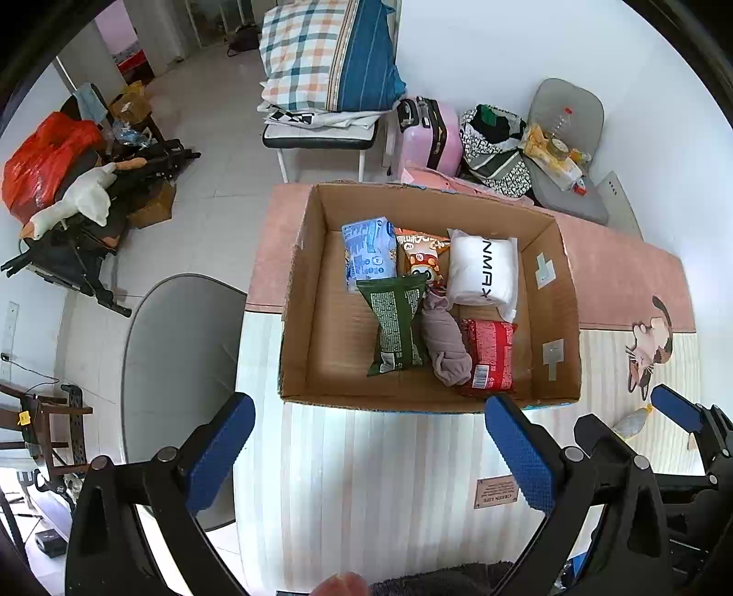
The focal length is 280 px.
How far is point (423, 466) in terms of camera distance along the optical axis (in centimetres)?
32.5

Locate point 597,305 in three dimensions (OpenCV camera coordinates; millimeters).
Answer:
(425, -12, 394)

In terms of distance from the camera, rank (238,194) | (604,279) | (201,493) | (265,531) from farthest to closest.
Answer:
(238,194) > (604,279) > (265,531) > (201,493)

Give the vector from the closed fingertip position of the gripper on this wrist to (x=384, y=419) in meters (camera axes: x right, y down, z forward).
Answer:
(0.022, 0.104, 0.211)

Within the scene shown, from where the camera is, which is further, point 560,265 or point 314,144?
point 314,144

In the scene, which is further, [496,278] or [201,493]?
[496,278]

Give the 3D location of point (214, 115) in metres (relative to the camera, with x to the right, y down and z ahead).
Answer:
(-1.168, -1.492, 1.516)

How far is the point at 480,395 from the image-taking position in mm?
328

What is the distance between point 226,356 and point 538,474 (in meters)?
0.419

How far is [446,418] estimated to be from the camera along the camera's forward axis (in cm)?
34.4

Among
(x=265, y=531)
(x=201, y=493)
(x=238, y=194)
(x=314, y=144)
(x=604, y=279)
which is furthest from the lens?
(x=238, y=194)

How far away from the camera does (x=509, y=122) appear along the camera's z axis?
888mm

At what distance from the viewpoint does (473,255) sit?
33.5cm

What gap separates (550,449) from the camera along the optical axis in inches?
2.66

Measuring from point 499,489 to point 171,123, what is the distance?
113.51 inches

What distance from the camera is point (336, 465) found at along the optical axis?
12.75 inches

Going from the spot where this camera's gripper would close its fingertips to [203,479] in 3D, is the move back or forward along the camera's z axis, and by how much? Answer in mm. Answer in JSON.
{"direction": "back", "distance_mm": 66}

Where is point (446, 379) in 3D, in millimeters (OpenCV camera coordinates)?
(91, 78, 308)

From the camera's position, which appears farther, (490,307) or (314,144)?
(314,144)

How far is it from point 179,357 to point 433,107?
1103 mm

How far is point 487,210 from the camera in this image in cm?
32.8

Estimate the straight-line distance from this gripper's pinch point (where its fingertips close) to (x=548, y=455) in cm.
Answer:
8.6

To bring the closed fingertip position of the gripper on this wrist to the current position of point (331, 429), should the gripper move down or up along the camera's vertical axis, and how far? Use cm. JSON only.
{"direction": "down", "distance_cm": 11.7}

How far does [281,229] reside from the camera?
16.39 inches

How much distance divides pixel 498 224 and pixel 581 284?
224 millimetres

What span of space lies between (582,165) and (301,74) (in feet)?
4.024

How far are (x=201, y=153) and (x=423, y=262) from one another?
182.5cm
